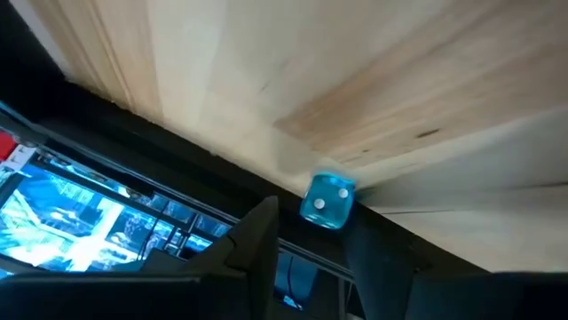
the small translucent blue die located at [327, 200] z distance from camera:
8.8 cm
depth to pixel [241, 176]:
11.8 cm
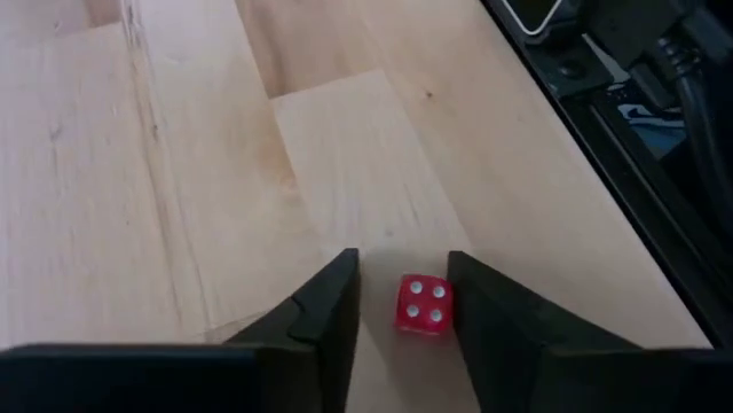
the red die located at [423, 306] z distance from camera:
9.8 cm
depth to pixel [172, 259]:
11.6 cm
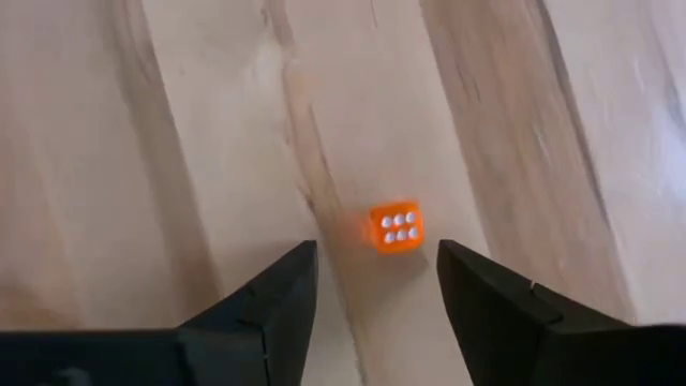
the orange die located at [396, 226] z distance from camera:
11.0 cm
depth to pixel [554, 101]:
12.3 cm
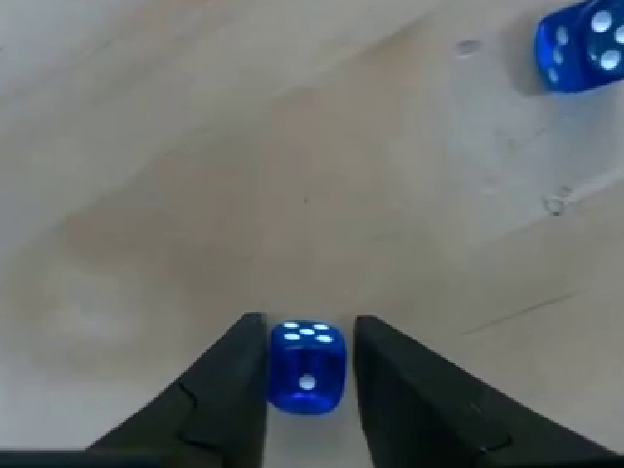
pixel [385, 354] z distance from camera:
8.7 cm
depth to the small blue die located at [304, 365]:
9.5 cm
